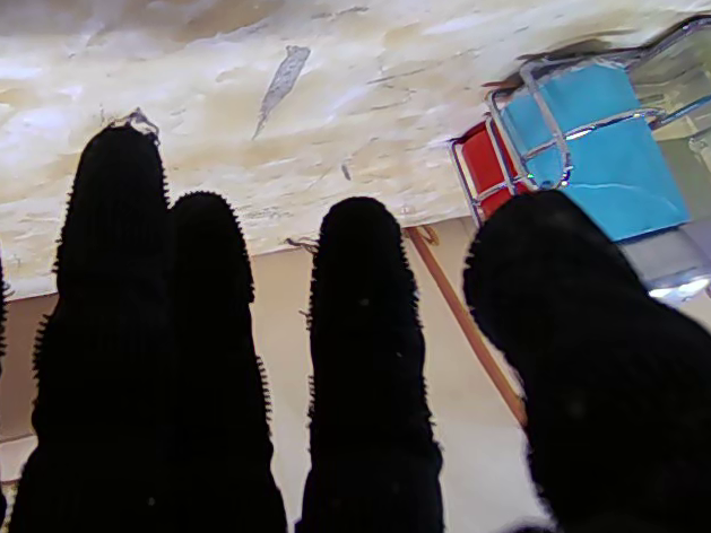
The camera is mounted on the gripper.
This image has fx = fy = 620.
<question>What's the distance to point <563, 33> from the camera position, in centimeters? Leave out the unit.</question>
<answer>23.0</answer>
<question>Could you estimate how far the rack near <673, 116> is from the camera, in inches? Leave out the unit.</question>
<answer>10.1</answer>
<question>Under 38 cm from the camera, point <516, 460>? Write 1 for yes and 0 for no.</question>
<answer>0</answer>
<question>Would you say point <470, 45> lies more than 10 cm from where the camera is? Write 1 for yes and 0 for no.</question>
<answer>1</answer>
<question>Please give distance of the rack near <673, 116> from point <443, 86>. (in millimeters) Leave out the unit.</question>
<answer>87</answer>
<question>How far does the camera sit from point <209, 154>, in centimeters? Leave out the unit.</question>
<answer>24.3</answer>
